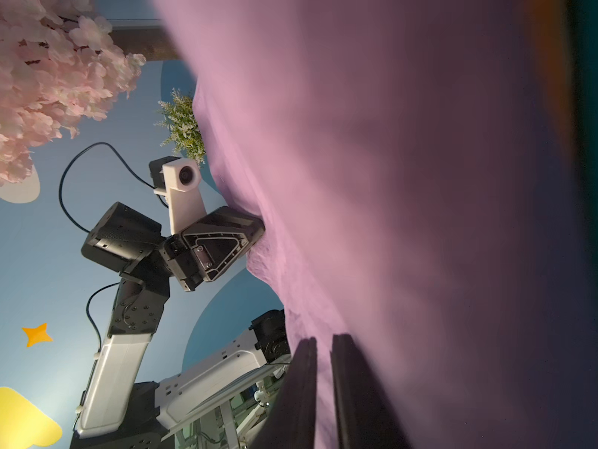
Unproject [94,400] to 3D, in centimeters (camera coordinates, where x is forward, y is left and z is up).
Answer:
(40.5, 30.0, -24.2)

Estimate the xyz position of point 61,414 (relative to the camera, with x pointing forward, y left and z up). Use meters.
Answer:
(0.752, 0.640, -0.480)

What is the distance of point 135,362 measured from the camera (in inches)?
15.89

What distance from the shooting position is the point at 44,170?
67.1 cm

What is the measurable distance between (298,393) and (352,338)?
33mm

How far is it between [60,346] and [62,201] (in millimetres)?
360

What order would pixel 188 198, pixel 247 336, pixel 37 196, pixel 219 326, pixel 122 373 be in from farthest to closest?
pixel 219 326, pixel 37 196, pixel 247 336, pixel 122 373, pixel 188 198

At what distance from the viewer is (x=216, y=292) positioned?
843 mm

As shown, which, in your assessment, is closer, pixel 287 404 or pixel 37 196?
pixel 287 404

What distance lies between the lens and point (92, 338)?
749 millimetres

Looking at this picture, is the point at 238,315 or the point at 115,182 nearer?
the point at 115,182

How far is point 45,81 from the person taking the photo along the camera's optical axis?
0.425 metres

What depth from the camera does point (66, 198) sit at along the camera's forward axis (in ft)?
2.281

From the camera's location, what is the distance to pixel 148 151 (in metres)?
0.745

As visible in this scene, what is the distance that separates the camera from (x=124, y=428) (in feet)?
1.446

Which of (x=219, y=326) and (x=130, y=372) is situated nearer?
(x=130, y=372)

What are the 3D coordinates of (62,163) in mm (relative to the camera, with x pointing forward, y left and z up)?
(681, 592, 143)

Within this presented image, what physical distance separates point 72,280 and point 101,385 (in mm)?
449

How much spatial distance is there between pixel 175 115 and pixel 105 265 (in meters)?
0.395

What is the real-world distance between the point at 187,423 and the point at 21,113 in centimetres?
55.7

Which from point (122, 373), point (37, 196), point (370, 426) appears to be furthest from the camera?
point (37, 196)

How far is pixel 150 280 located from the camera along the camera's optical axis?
0.365 metres

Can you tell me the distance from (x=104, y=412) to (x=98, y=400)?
0.080ft
